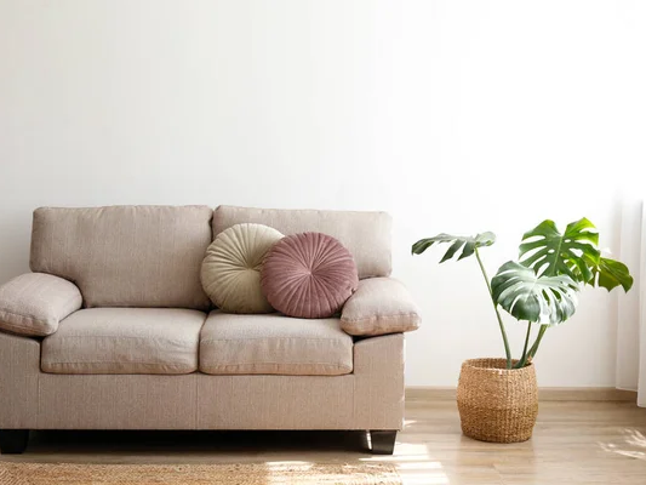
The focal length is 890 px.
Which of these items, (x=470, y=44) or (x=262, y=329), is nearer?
(x=262, y=329)

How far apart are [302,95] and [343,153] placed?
0.34 meters

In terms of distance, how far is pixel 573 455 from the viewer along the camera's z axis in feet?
11.4

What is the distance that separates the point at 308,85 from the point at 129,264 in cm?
122

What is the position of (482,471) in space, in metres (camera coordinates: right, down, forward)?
(0.59, 0.84, 3.28)

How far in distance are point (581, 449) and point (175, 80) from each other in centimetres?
246

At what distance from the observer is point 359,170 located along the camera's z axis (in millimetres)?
4304

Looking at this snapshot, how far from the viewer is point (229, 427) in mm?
3380

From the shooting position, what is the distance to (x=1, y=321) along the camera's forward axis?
3302 millimetres

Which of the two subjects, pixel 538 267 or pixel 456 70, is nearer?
pixel 538 267

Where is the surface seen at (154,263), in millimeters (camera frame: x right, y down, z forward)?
(-735, 93, 3881)

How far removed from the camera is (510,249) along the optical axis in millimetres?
4326

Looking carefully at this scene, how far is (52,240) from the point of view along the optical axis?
3.90 metres

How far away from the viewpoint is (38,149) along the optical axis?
4.26m

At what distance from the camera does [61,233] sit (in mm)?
3904

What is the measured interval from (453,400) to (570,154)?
131cm

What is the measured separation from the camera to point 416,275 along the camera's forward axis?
4.32 metres

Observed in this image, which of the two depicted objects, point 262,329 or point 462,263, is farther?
point 462,263

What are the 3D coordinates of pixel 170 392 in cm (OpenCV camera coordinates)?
(-57, 56, 334)

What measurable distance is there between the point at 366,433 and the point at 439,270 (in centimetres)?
96

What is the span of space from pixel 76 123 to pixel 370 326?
186 centimetres
